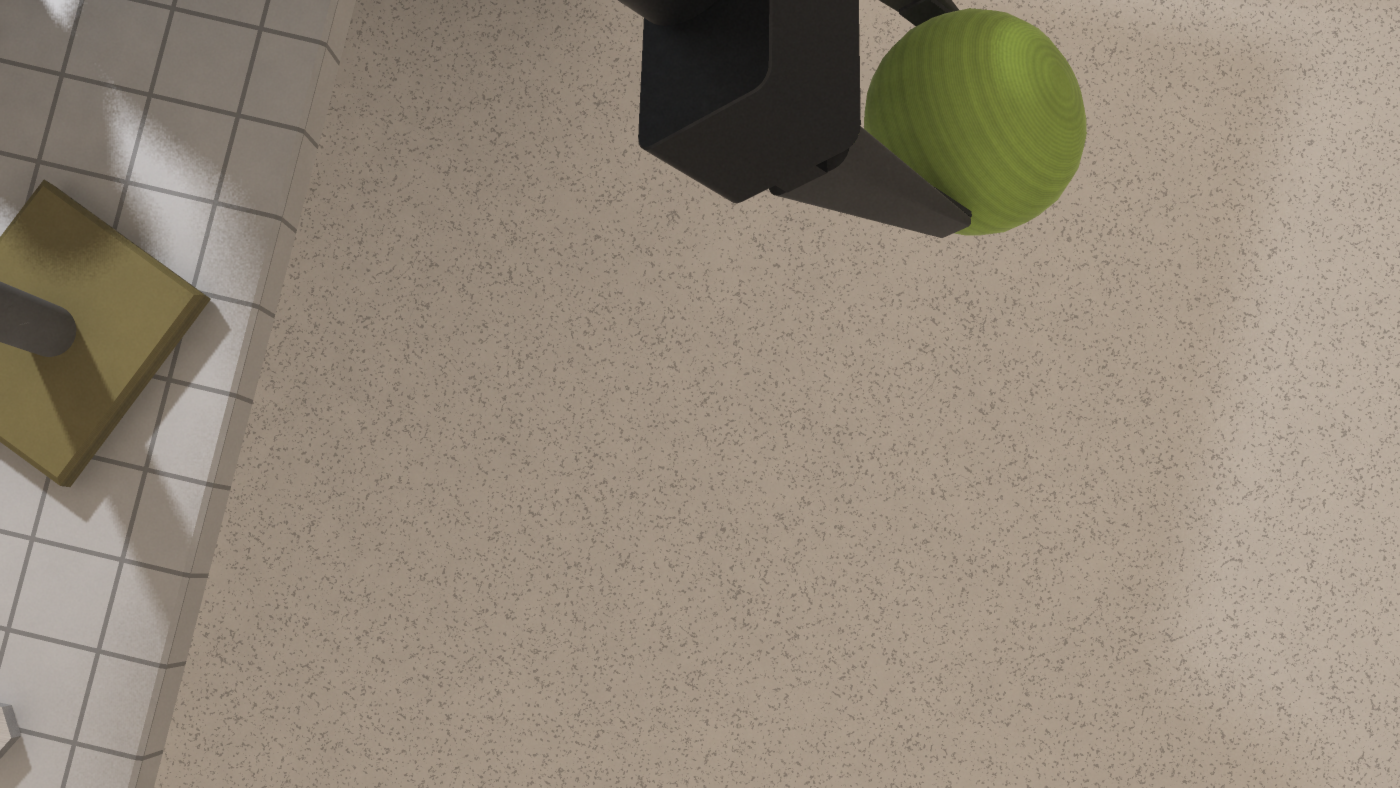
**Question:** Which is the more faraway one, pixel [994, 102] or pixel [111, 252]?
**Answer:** pixel [111, 252]

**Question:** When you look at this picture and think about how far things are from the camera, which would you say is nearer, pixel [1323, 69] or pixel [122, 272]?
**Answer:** pixel [122, 272]

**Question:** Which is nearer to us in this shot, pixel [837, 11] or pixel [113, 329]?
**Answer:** pixel [837, 11]

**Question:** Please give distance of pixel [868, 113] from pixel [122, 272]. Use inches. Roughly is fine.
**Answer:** 11

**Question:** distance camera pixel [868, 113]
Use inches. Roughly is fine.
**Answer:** 23

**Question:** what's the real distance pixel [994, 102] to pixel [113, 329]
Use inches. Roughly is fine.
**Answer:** 12

